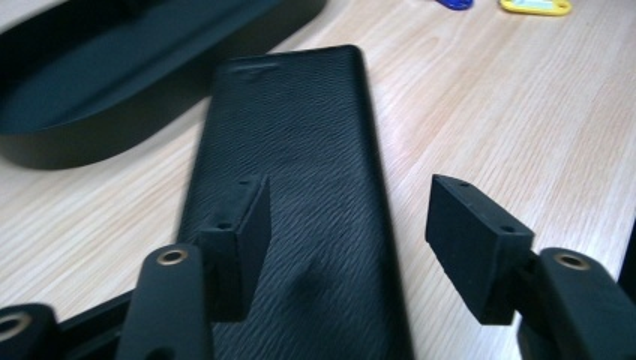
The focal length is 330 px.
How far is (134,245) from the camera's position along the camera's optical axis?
0.156 m

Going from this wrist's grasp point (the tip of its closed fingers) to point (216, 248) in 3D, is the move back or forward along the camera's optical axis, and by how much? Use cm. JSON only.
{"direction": "back", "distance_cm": 4.4}

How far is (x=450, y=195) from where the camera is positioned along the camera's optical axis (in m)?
0.087

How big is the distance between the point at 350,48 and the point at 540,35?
0.137 m

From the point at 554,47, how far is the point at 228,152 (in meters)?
0.221

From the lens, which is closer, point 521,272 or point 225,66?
point 521,272

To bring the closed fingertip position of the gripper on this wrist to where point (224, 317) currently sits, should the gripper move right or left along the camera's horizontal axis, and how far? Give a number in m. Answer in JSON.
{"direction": "left", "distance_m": 0.031}

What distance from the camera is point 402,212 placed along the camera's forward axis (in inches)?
6.04

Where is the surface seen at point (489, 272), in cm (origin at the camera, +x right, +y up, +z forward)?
(3.8, -2.0, 7.1)

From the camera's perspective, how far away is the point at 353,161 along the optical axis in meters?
0.154

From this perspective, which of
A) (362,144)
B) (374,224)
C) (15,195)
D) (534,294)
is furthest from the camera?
(15,195)

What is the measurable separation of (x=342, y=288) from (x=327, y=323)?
1.3cm

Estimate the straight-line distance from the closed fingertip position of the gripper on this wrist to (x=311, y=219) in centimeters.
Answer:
3.0

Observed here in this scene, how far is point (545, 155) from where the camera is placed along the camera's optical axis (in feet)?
0.541

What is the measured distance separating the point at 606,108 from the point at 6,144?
0.325 metres

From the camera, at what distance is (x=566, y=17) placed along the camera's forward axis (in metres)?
0.234

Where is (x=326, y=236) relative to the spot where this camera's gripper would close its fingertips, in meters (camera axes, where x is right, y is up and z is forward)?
(-0.006, -0.016, 0.021)

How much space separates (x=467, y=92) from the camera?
197mm

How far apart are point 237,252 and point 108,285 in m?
0.111

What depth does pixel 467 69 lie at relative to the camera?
0.209 meters

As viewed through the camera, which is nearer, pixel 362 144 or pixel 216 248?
pixel 216 248

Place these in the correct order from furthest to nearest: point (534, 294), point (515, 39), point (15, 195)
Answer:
point (515, 39) → point (15, 195) → point (534, 294)

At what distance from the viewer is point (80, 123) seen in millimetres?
169

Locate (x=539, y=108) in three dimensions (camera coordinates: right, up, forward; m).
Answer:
(0.126, 0.041, 0.184)

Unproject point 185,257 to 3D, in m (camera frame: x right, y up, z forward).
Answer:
(-0.027, -0.016, 0.066)

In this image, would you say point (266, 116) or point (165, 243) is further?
point (266, 116)

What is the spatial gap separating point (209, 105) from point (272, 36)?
0.276ft
